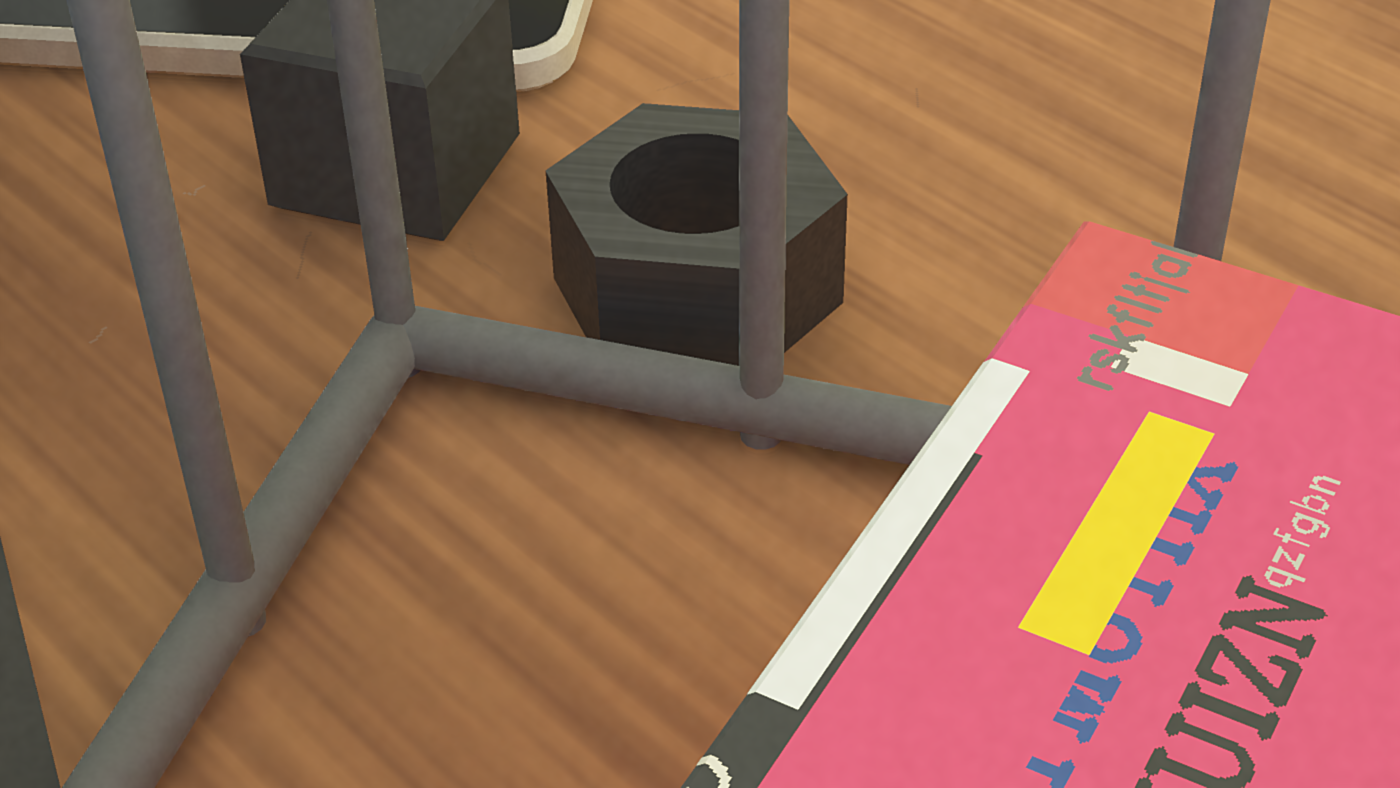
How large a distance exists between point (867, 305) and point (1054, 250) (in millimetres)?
32

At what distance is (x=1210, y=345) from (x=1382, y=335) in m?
0.016

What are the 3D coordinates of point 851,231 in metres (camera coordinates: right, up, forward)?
(0.024, 0.025, 0.330)

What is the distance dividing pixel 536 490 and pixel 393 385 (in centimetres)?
2.5

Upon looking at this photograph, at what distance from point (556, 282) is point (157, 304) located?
0.319ft

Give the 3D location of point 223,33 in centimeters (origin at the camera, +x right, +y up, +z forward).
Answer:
(-8.1, 6.2, 36.0)

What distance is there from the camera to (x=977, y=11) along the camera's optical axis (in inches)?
14.88

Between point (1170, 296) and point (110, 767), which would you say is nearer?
point (1170, 296)

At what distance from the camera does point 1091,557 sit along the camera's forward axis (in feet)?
0.571

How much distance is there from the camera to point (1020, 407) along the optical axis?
7.41 inches

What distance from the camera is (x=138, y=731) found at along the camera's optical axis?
0.243 m

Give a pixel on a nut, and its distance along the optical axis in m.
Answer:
[684, 194], 0.322 m

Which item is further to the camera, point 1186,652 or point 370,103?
point 370,103

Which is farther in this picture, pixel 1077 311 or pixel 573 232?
pixel 573 232

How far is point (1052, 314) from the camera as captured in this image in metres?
0.198

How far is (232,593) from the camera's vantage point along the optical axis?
259 millimetres

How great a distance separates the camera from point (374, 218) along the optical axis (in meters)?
0.285

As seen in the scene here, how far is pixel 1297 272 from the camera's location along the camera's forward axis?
0.320 m
